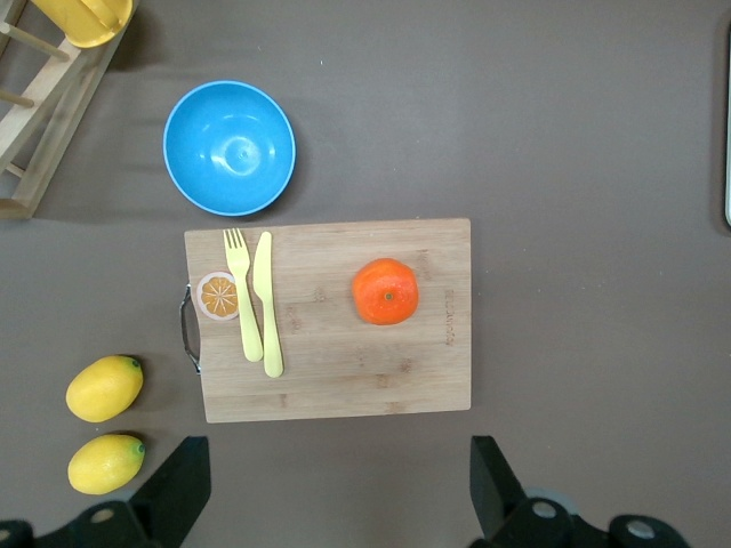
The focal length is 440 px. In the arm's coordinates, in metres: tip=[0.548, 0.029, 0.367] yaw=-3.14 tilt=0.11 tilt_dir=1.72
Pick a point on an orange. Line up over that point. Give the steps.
Orange: at (384, 288)
Going straight down, the gripper lands at: (354, 276)
Gap right in the image: about 0.031 m
Gap up in the image: about -0.009 m
Image right, in the arm's axes = (cos(yaw), sin(yaw)) = (cos(-3.14), sin(-3.14)) = (-1.000, -0.002)
Image up, in the arm's axes = (-sin(yaw), cos(yaw)) = (0.002, -1.000)
Move = gap right * image right + gap up * image up = 0.031 * (-1.000, -0.002) + (-0.009) * (0.002, -1.000) = (-0.031, 0.009) m
Goal = tip + move = (0.548, 0.029) + (-0.031, 0.009) = (0.517, 0.038) m
Length of the move = sqrt((-0.031)^2 + 0.009^2) = 0.032 m
Lined up before the move (within 0.02 m)? 0.032 >= 0.02, so no
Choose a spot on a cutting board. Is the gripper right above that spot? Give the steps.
Cutting board: at (348, 368)
Going straight down, the gripper lands at: (354, 276)
Gap right in the image: about -0.010 m
Gap up in the image: about -0.120 m
Image right, in the arm's axes = (cos(yaw), sin(yaw)) = (cos(-3.14), sin(-3.14)) = (-1.000, -0.002)
Image up, in the arm's axes = (-sin(yaw), cos(yaw)) = (0.002, -1.000)
Move = gap right * image right + gap up * image up = -0.010 * (-1.000, -0.002) + (-0.120) * (0.002, -1.000) = (0.010, 0.120) m
Goal = tip + move = (0.548, 0.029) + (0.010, 0.120) = (0.558, 0.149) m
Length of the move = sqrt(0.010^2 + 0.120^2) = 0.120 m
Lined up (within 0.02 m)? 0.120 >= 0.02, so no
